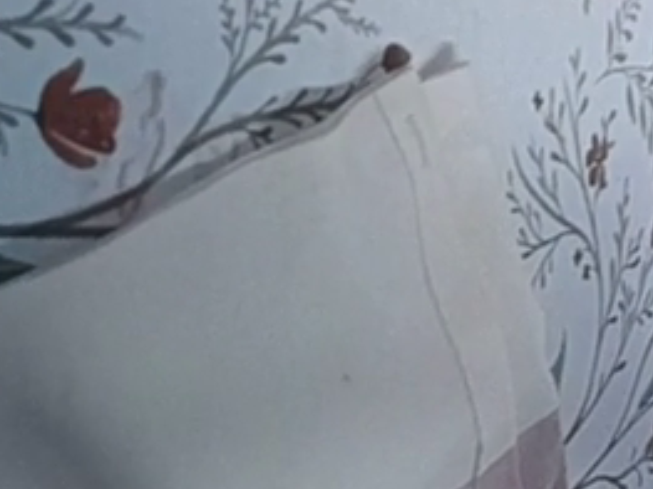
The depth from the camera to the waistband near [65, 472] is 9.2 cm.
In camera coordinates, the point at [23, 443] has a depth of 8.8 cm.
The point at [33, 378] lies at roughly 8.8 cm from the camera.
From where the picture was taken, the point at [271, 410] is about 11.5 cm away.
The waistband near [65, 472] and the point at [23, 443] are 0.7 cm apart.
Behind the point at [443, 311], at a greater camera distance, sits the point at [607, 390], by 6.9 cm.
